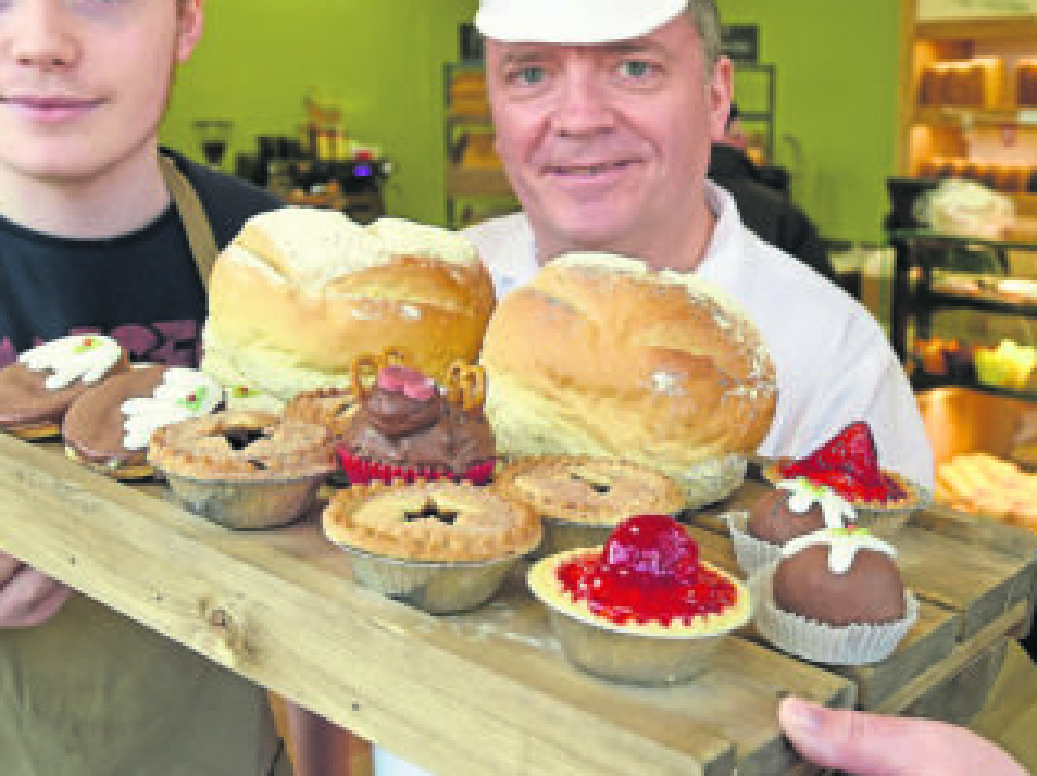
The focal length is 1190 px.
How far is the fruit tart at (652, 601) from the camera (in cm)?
77.9
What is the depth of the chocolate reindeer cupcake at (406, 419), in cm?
96.1
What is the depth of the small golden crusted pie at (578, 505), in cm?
95.7
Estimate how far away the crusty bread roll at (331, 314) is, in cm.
104.1
